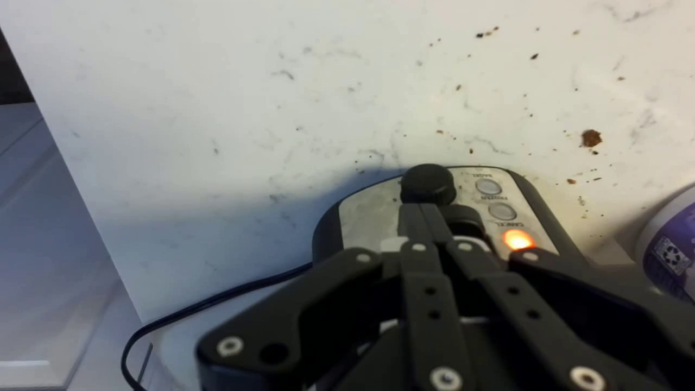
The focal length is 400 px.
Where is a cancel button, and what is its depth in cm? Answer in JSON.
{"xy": [518, 239], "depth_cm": 18.0}
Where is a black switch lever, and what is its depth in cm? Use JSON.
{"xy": [466, 219], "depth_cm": 18.7}
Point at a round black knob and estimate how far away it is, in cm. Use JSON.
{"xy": [428, 182], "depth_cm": 19.8}
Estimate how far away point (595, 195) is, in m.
0.274
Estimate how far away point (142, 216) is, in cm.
25.8
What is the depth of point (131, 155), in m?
0.230
